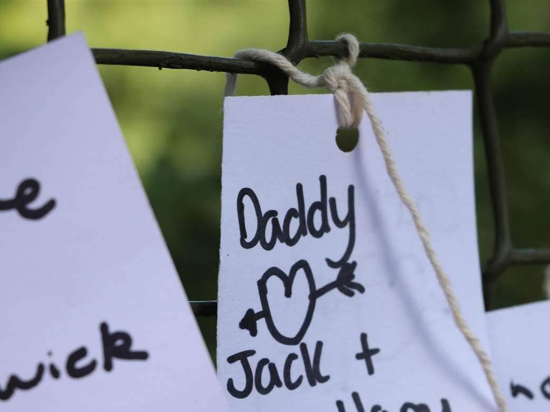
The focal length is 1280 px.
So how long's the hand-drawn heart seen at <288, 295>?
0.021m.
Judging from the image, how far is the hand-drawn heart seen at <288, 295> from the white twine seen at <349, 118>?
0.047m.
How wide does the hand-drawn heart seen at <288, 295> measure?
0.014m.
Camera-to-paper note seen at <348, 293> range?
0.331m.
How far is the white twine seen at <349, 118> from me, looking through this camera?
0.326m.
